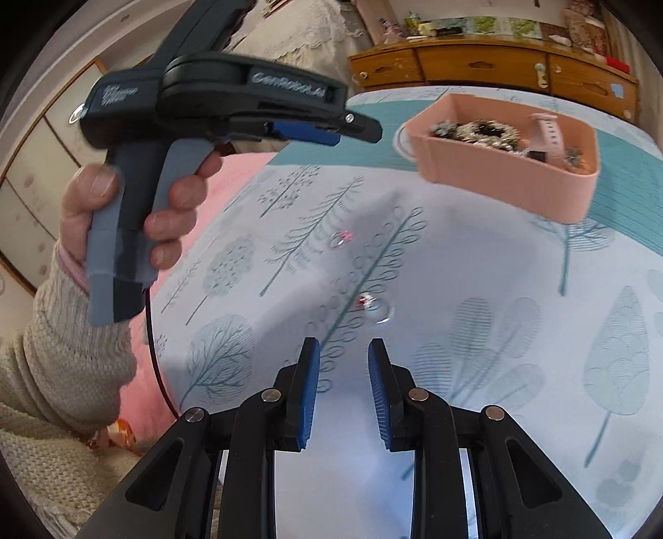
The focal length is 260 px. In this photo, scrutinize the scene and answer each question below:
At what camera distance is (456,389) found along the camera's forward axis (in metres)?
0.117

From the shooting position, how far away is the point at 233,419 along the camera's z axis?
6.7 cm

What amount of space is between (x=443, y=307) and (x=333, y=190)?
0.182m

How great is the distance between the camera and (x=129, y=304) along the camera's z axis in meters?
0.105

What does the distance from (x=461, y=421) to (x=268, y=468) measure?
6.0cm

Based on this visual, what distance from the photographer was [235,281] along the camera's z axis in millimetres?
246

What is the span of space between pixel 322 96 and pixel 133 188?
0.307ft

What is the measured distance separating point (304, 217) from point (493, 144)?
20.7cm

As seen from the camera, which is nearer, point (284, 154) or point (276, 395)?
point (276, 395)

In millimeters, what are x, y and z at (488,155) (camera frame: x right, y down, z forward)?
(106, -94, 144)

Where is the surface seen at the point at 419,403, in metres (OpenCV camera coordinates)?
(0.025, 0.038, 0.073)

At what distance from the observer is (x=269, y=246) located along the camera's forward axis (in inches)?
9.99

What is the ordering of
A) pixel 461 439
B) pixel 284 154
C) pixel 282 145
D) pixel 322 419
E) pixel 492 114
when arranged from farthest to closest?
1. pixel 282 145
2. pixel 284 154
3. pixel 492 114
4. pixel 322 419
5. pixel 461 439

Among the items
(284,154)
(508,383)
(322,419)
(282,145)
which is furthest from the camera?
(282,145)

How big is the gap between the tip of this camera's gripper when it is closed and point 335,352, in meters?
0.031

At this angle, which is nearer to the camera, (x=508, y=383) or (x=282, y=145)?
(x=508, y=383)

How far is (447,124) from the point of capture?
0.201 m

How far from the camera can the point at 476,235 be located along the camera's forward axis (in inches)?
6.37

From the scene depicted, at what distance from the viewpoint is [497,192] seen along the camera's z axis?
0.541ft

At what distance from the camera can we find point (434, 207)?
19.2cm

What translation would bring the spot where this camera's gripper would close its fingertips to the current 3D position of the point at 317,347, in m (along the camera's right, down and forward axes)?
(-0.012, -0.009, -0.020)

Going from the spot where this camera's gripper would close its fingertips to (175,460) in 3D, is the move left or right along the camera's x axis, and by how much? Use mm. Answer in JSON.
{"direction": "left", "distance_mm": 47}

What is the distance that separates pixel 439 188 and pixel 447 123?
79mm

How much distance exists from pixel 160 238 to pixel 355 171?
22.6 cm

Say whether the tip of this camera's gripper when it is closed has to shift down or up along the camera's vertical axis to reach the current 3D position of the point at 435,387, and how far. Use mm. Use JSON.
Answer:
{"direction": "down", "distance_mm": 19}

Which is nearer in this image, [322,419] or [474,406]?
[474,406]

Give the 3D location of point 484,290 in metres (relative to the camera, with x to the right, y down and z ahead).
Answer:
(0.088, 0.003, 0.139)
